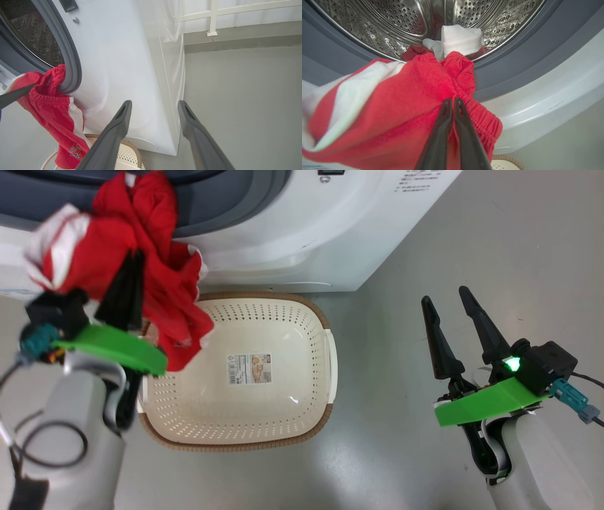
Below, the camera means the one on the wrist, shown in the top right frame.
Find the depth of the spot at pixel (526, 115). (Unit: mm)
181 mm
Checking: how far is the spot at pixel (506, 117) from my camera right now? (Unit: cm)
18.4 cm
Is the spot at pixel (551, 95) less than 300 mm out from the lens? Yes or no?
yes
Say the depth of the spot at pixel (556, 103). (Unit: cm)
16.5 cm
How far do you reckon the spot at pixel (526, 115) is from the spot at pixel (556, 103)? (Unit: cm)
4.4 cm
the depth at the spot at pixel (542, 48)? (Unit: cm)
13.2 cm
